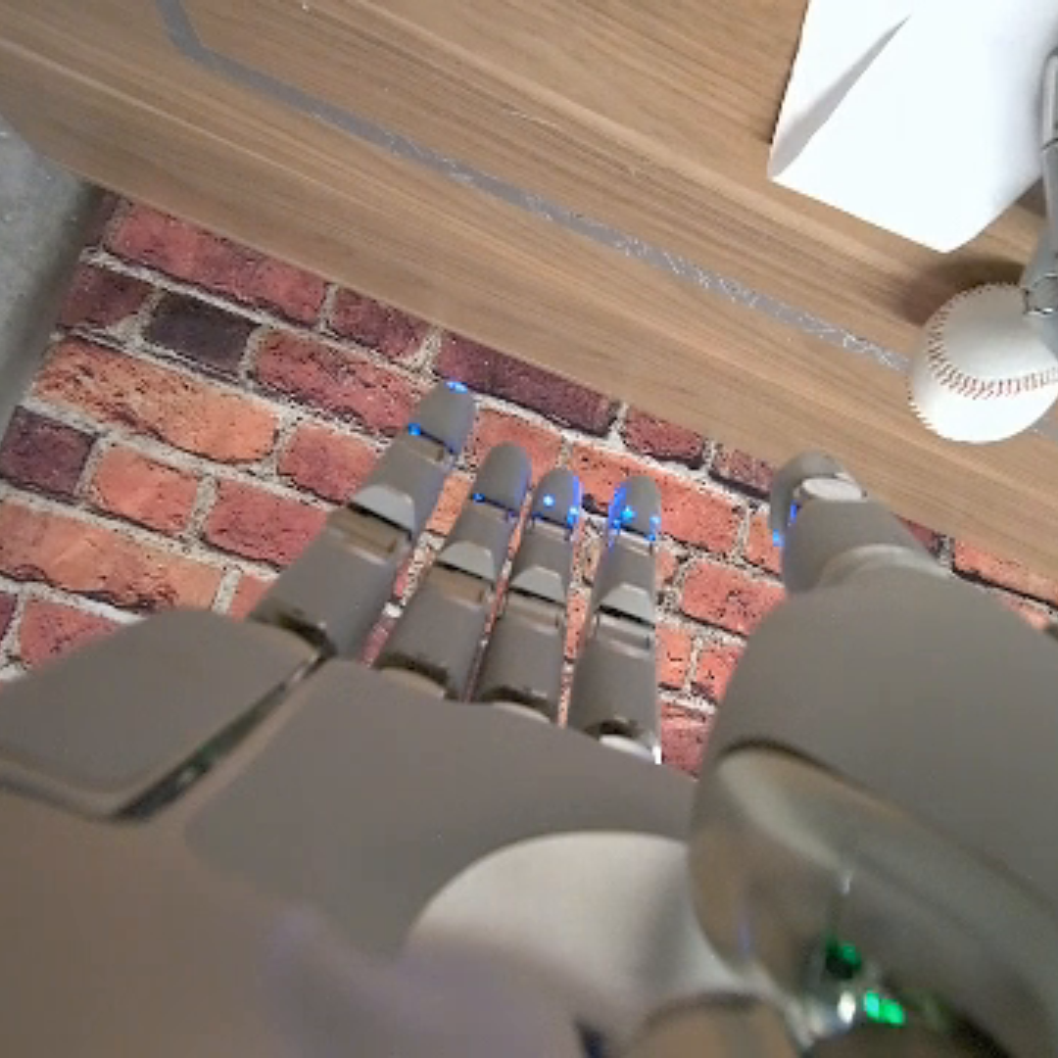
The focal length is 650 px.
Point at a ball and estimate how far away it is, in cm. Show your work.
Position in the image: (994, 365)
Endpoints: (944, 305), (1013, 434)
Size in the image = √((1013 - 944)² + (434 - 305)²) = 146 px
Actual size ≈ 6.9 cm
Distance from the camera = focal length · actual size / size in the image = 650 · 6.9 / 146 = 30.7 cm
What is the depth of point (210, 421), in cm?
58.2
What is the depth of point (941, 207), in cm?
29.5
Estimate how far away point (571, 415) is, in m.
0.652
